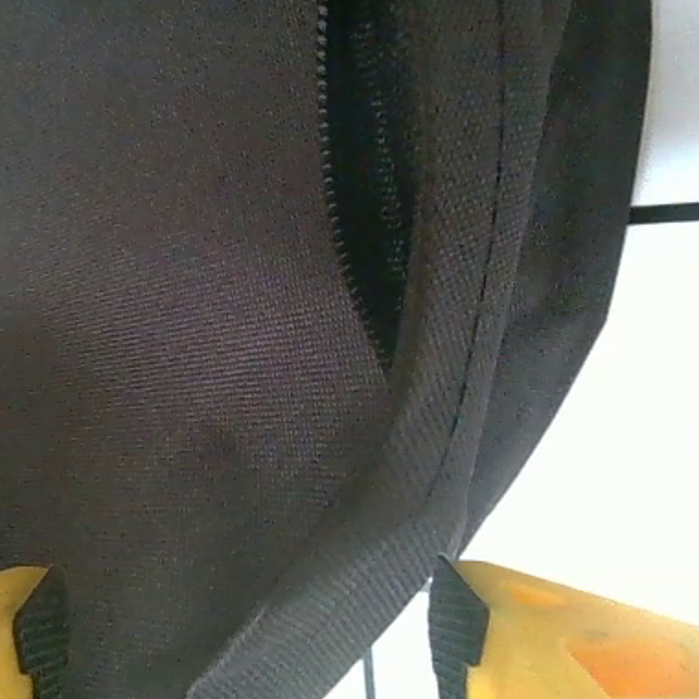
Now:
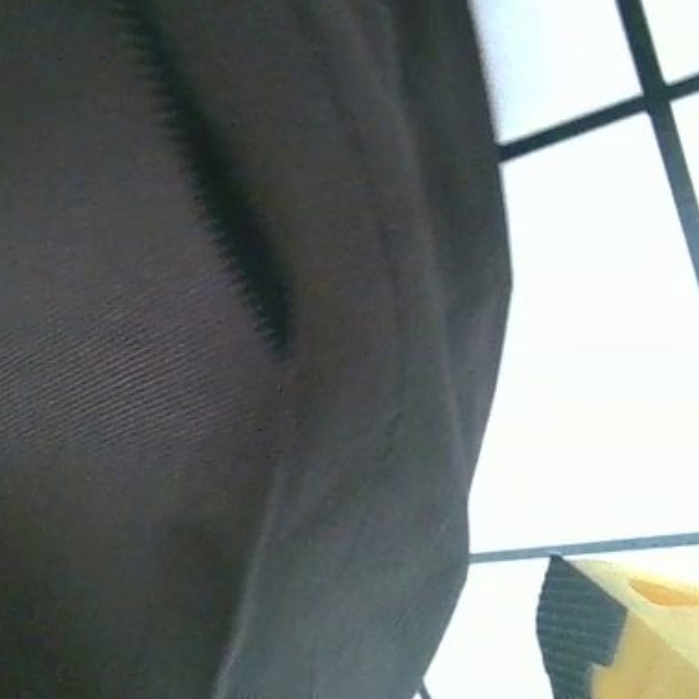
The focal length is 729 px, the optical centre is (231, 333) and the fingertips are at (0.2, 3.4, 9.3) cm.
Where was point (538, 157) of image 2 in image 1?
[663, 228]
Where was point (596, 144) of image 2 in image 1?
out of view
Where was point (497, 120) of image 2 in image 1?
[639, 178]
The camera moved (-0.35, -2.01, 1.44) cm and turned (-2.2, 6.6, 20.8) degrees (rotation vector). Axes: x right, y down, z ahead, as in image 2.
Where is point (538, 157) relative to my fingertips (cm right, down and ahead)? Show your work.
Match in image 1: (663, 228)
Lens distortion: small
With the camera's turn undone = (663, 228) rotated by (2.2, -6.6, -20.8) degrees = (496, 81)
Parallax in y = 81 - 157 = -76 px
Pixels from centre = 81 - 333 = -252 px
Depth = (focal length * move down - pixels from centre * move ahead) / parallax = (729 * (-2.01) - (-252) * 1.44) / (-76) = (-1465.29 - (-362.88)) / (-76) = -1102.41 / (-76) = 14.5 cm
Right of the camera = (x - centre x) * depth / focal length = (538 - 231) * 14.5 / 729 = 6.1 cm
Down from the camera = (y - centre y) * depth / focal length = (157 - 333) * 14.5 / 729 = -3.5 cm
Offset = (right, down, depth) - fingertips = (6.1, -3.5, 14.5) - (0.2, 3.4, 9.3) = (5.9, -6.9, 5.2) cm
Between the fingers? no
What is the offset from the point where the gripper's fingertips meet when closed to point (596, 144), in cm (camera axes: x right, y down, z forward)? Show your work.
Match in image 1: out of view, so can't triangulate
Depth ~ 14.1 cm
Right of the camera = (x - centre x) * depth / focal length = (596 - 231) * 14.1 / 729 = 7.1 cm
Down from the camera = (y - centre y) * depth / focal length = (144 - 333) * 14.1 / 729 = -3.7 cm
Offset = (right, down, depth) - fingertips = (7.1, -3.7, 14.1) - (0.2, 3.4, 9.3) = (6.9, -7.1, 4.8) cm
Between the fingers? no
